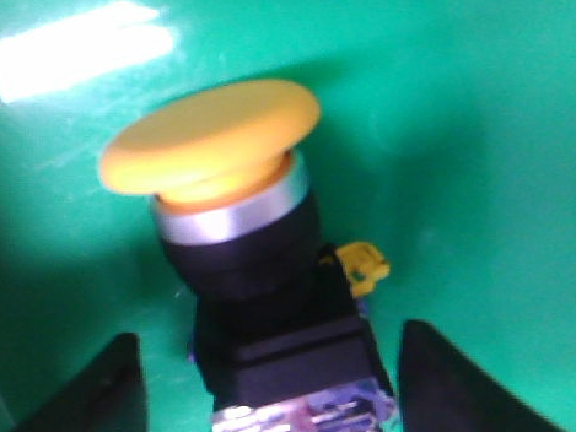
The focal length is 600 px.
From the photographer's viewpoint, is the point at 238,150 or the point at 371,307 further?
the point at 371,307

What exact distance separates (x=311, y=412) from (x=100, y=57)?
0.08 m

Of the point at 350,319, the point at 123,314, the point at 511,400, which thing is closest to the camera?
the point at 511,400

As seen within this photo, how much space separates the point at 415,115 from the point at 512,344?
0.06m

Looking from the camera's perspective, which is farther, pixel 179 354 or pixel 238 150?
pixel 179 354

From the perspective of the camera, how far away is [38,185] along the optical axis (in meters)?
0.12

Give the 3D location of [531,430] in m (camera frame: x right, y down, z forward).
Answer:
(0.031, 0.027, 0.079)

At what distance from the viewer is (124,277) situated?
0.13 metres

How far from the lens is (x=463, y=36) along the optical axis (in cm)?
11.9

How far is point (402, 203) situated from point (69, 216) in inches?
2.73

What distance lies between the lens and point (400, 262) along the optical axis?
0.443ft

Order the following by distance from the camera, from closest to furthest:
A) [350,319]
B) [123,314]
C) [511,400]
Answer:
[511,400] < [350,319] < [123,314]

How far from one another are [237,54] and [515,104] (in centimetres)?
5.7

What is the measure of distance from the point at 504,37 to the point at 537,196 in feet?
0.12

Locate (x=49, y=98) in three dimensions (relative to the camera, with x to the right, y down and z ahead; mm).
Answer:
(-45, -22, 113)

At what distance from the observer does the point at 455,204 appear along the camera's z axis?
13.2 centimetres

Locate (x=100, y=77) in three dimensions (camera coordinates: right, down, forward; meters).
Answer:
(-0.035, -0.026, 0.112)

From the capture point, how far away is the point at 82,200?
0.12m

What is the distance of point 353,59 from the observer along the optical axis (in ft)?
0.39

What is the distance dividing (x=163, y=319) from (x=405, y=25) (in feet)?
0.26

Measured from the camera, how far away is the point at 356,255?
0.13 metres

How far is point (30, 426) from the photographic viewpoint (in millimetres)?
80

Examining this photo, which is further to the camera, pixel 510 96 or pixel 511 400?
pixel 510 96
